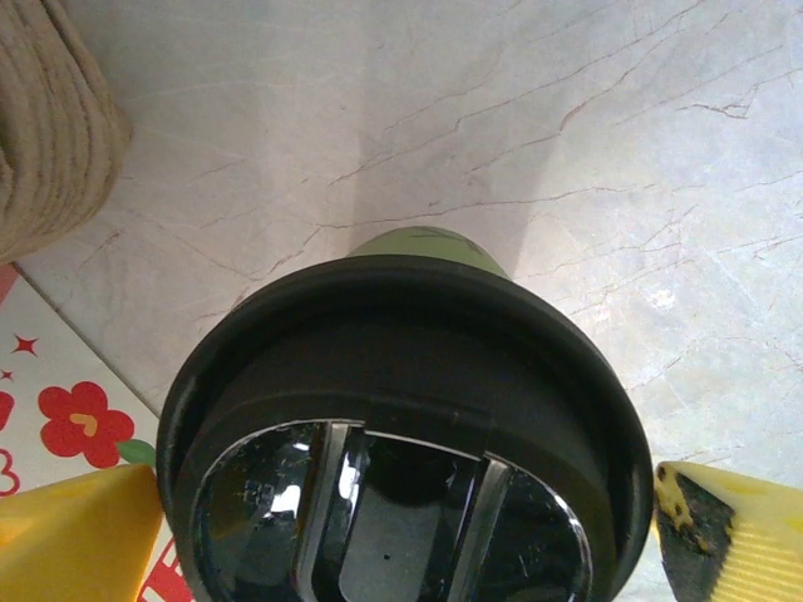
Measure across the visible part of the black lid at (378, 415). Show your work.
Actual span ~ 8.2 cm
Edge pixels: (162, 415), (636, 415)
Apparent span = 636 - 162 = 474 px
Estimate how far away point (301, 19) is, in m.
0.16
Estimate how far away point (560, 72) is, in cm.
16.0
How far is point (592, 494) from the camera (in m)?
0.07
